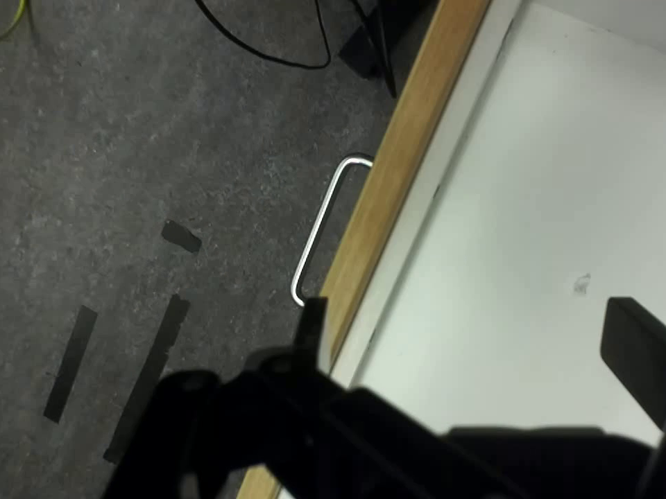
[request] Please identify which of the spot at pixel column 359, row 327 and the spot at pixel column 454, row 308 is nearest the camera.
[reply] the spot at pixel column 359, row 327
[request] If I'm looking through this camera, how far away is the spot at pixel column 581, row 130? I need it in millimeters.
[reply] 328 millimeters
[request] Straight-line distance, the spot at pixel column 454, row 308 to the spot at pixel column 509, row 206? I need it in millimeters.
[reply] 83 millimeters
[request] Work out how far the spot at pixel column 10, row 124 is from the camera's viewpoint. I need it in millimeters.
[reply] 1305 millimeters
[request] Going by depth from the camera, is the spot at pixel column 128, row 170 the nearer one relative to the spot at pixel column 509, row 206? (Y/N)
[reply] N
